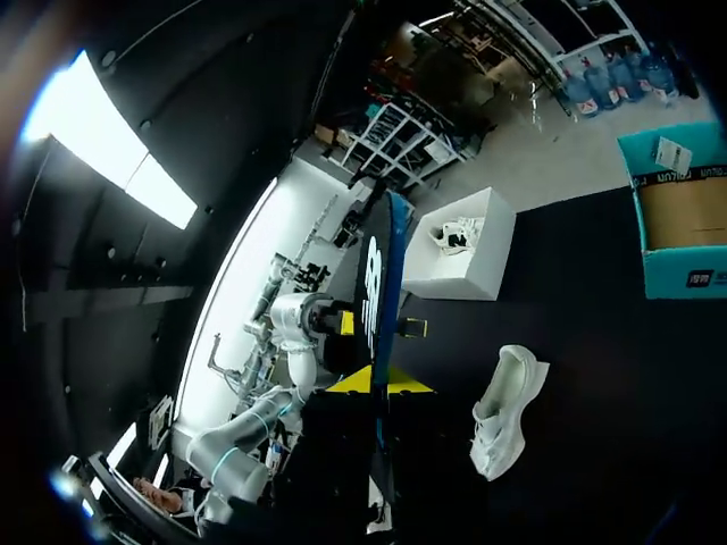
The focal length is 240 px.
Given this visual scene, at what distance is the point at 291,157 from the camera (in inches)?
171.21

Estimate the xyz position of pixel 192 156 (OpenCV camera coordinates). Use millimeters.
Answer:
(-2591, -1701, 2184)

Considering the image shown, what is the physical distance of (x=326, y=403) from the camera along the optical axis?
0.079 meters

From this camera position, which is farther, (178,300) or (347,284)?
(178,300)

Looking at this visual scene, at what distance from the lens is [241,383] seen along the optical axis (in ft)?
5.083

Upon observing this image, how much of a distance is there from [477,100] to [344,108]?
259.5 cm

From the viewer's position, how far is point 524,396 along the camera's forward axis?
33.6 centimetres

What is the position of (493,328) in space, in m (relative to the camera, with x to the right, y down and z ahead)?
(0.291, 0.127, 0.558)

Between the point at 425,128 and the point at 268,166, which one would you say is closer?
the point at 425,128

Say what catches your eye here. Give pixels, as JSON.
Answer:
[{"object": "insole", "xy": [377, 308]}, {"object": "table", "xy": [613, 352]}]

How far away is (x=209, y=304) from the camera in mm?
3742

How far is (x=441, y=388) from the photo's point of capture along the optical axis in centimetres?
60.3

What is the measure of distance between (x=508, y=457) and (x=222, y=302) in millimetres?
4880

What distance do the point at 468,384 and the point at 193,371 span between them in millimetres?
5298

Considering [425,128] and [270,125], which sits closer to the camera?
[425,128]

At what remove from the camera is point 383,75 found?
2318 mm

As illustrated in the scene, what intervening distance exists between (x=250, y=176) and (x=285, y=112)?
4.869 feet

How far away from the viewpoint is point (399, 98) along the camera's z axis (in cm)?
254.4
